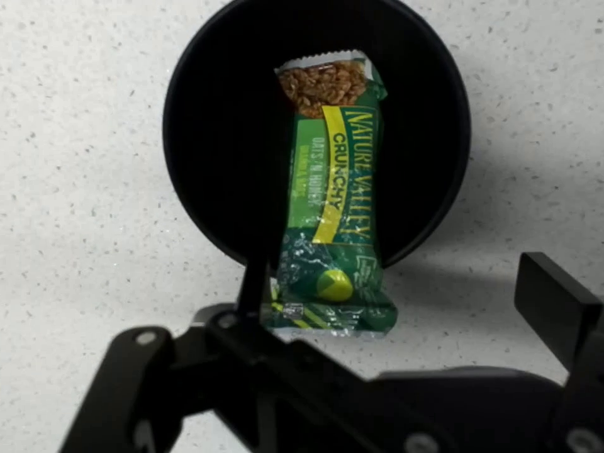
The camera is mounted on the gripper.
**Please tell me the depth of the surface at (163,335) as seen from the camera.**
0.110 metres

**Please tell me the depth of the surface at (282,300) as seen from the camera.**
0.180 metres

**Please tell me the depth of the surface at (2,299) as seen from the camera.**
0.299 metres

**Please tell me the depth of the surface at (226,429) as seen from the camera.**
0.321 metres

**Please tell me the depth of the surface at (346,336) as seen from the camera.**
0.286 metres

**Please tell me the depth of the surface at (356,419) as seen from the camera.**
0.076 metres

